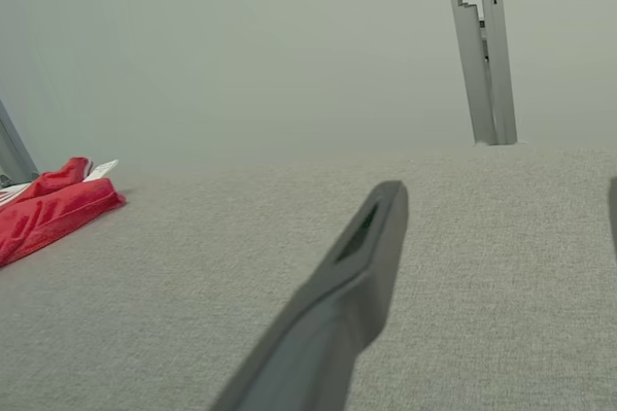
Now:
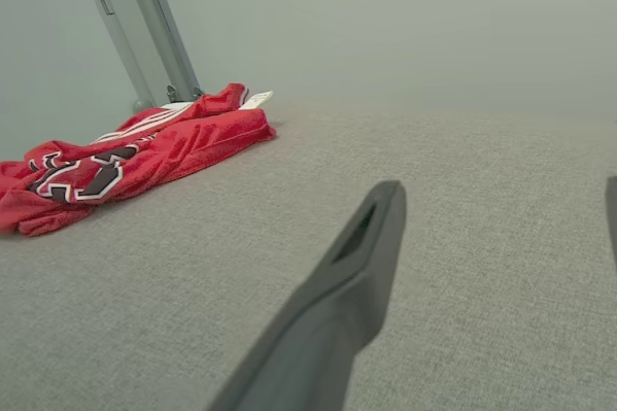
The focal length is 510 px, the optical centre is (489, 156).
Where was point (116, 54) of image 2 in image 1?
out of view
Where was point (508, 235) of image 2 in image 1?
hidden
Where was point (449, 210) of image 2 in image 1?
[300, 238]
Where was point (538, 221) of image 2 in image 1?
hidden
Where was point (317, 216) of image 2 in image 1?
[173, 265]
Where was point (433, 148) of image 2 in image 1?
[285, 190]
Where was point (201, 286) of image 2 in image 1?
[58, 346]
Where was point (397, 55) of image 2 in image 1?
[254, 113]
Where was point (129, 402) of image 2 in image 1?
out of view
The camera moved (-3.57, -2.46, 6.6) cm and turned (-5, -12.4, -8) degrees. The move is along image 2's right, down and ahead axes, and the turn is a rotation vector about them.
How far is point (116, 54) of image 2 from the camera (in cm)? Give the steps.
Match in image 1: out of view, so can't triangulate
Depth by eye ≈ 103.8 cm
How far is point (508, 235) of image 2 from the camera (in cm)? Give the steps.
Match in image 1: hidden, so can't triangulate
Depth by eye ≈ 32.5 cm
